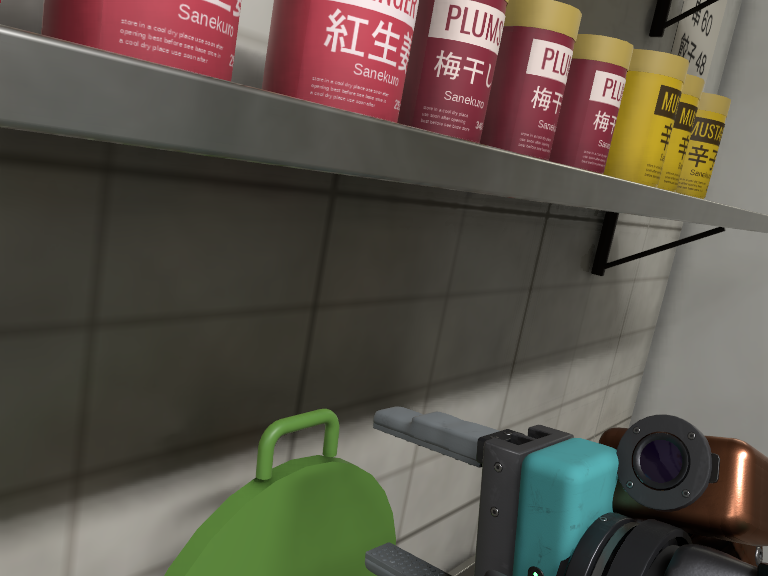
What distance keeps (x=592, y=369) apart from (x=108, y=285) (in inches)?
35.80

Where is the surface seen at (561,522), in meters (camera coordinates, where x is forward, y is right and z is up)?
(0.276, 0.073, -0.097)

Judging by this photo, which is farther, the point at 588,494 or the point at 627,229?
the point at 627,229

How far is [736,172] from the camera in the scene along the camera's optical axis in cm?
126.4

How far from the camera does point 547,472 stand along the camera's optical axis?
0.919ft

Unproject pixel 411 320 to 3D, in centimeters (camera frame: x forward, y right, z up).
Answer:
(69.1, 2.8, -3.4)

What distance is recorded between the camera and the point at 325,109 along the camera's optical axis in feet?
0.66

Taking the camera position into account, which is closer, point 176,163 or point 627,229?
point 176,163

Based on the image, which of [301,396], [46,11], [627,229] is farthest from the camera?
[627,229]

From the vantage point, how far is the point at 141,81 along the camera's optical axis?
0.15m

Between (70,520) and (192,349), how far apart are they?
0.14 metres

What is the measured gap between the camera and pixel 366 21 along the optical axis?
0.33 metres

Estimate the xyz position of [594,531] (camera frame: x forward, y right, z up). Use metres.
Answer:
(0.277, 0.087, -0.101)

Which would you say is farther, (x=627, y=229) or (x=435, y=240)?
(x=627, y=229)

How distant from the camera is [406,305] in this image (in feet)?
2.22

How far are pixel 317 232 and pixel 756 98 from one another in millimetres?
1056

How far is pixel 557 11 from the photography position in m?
0.48

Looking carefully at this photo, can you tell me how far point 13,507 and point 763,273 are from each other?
4.128ft

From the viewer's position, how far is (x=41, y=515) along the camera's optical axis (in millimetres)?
430

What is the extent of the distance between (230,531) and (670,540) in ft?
0.80

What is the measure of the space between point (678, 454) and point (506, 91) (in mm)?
306

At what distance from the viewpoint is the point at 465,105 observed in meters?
0.42

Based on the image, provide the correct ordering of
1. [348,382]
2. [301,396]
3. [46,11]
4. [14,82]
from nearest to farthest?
[14,82] → [46,11] → [301,396] → [348,382]
